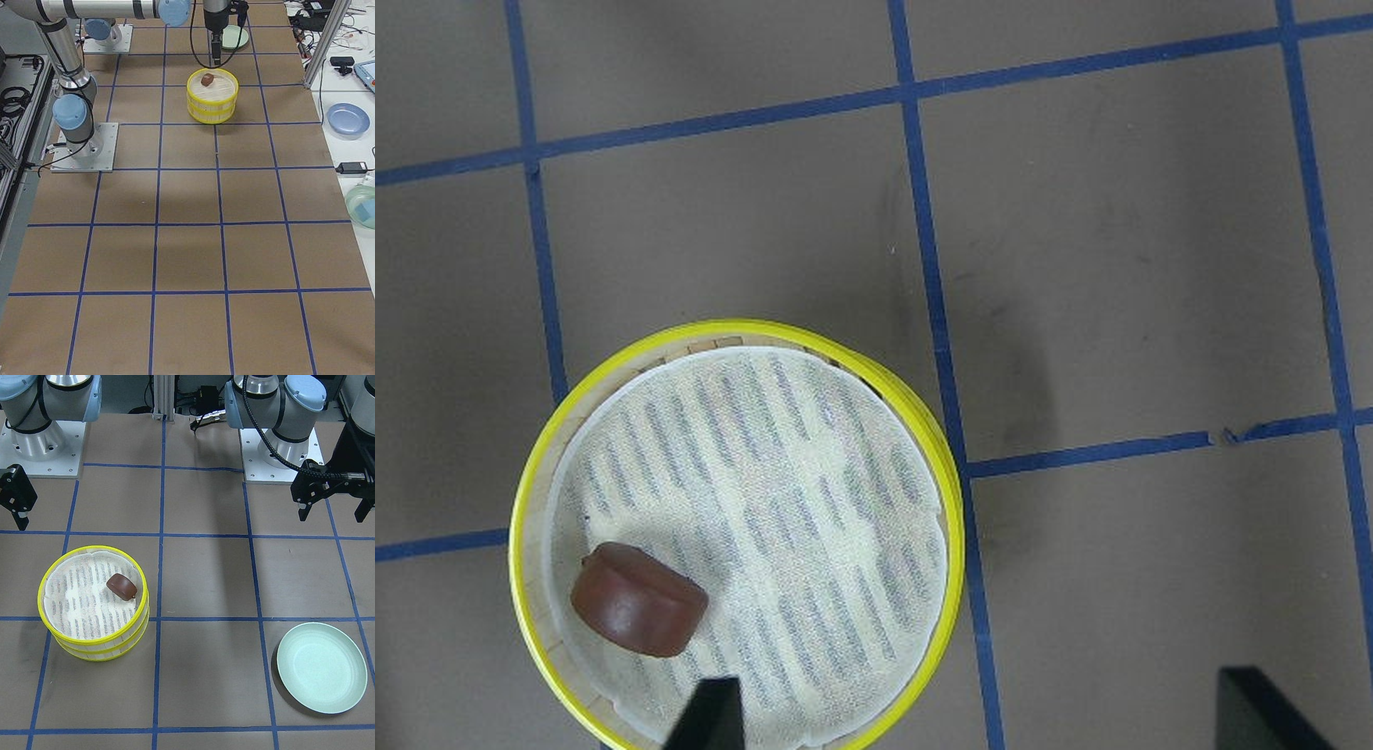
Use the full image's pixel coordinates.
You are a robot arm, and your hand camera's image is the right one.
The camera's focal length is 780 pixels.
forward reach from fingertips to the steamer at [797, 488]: 0.242 m.
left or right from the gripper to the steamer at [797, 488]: Left.
